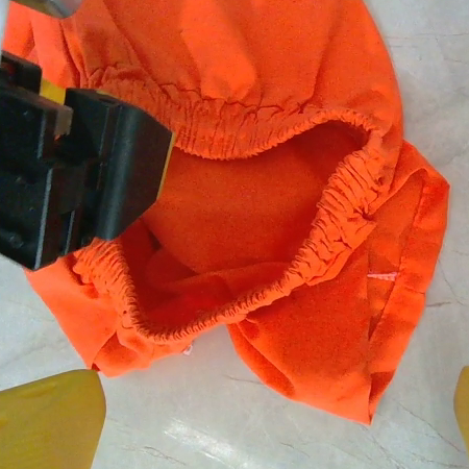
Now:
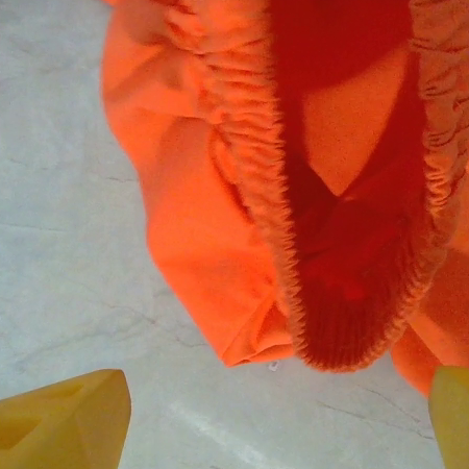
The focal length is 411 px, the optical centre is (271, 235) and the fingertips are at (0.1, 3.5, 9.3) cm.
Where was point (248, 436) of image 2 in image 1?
[172, 415]
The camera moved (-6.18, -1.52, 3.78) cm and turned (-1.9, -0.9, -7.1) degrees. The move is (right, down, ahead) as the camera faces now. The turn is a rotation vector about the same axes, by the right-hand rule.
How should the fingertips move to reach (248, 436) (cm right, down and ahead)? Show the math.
In image 1: (172, 415)
Lens distortion: small
Without the rotation = (172, 415) rotated by (1.9, 0.9, 7.1) degrees = (160, 385)
Shift in x = 160 - 248 = -88 px
Pixels from centre = 160 - 271 = -111 px
Depth = (focal length * move right - pixels from centre * move ahead) / shift = (411 * (-6.18) - (-111) * 3.78) / (-88) = (-2539.98 - (-419.58)) / (-88) = -2120.4 / (-88) = 24.1 cm
Right of the camera = (x - centre x) * depth / focal length = (248 - 271) * 24.1 / 411 = -1.3 cm
Down from the camera = (y - centre y) * depth / focal length = (436 - 235) * 24.1 / 411 = 11.8 cm
Offset = (right, down, depth) - fingertips = (-1.3, 11.8, 24.1) - (0.1, 3.5, 9.3) = (-1.4, 8.3, 14.8) cm
If I closed now, would that point be between the fingertips? no
